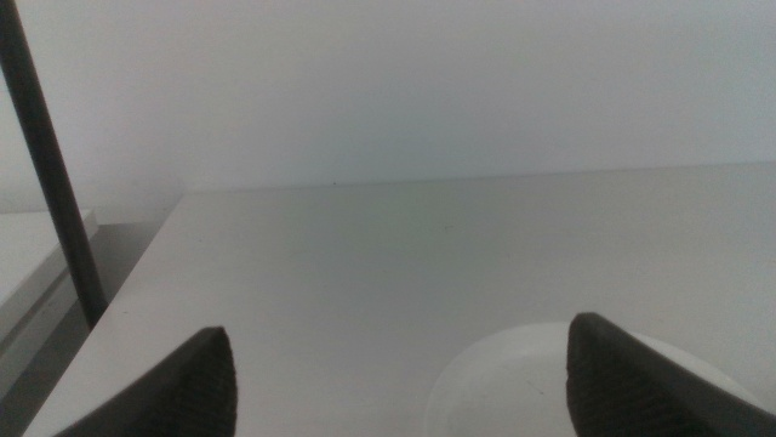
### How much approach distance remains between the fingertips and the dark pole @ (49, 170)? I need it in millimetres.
281

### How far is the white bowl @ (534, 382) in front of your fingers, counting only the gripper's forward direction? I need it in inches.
7.0

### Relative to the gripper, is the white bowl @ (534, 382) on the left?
No

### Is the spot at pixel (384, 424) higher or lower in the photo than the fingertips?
Lower

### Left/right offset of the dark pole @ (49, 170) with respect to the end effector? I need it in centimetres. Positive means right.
-24.4

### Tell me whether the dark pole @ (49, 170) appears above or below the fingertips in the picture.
Above

